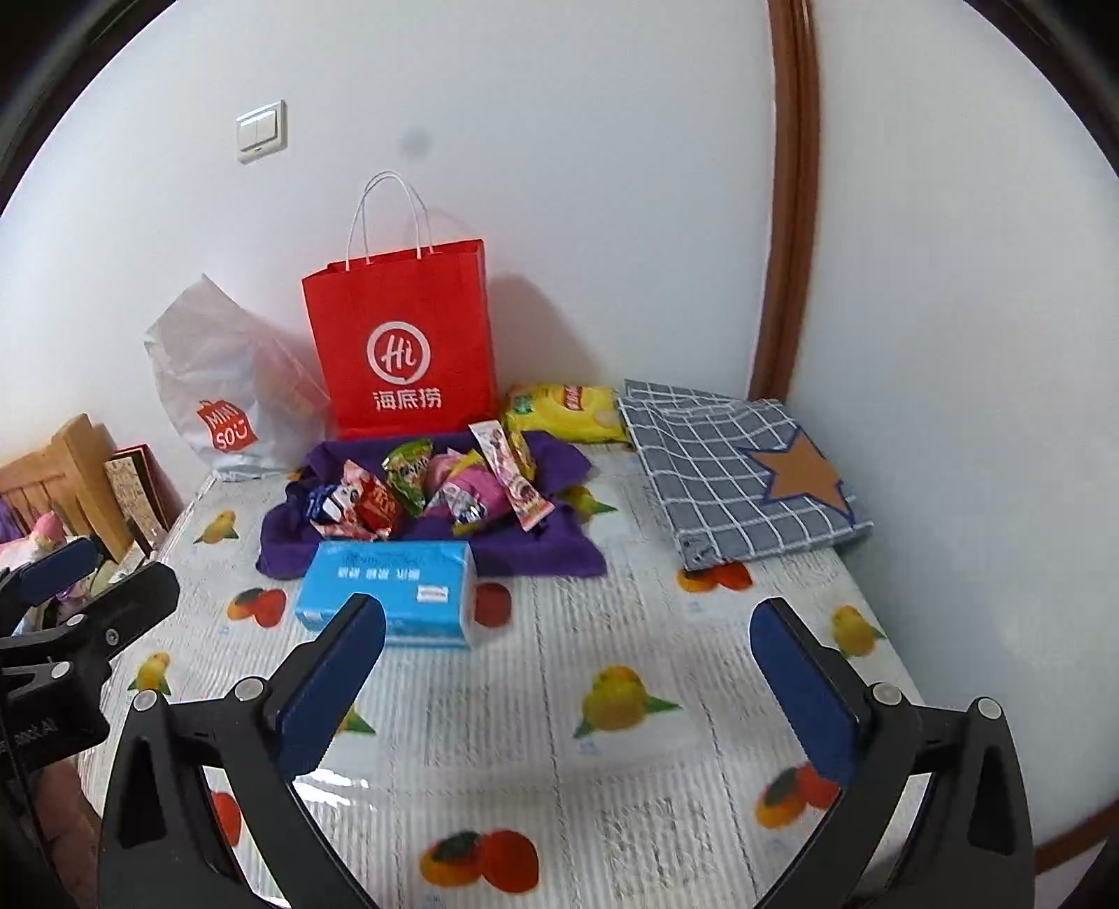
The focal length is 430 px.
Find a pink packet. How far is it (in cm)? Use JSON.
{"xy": [530, 506], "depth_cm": 43.6}
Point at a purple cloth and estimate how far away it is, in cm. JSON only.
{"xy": [557, 547], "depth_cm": 40.4}
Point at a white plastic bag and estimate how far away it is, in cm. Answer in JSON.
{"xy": [243, 402], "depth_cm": 44.4}
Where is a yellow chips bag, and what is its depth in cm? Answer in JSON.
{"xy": [568, 412], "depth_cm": 59.3}
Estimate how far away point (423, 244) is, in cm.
51.9
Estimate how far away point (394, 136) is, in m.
0.415
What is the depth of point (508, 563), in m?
0.407
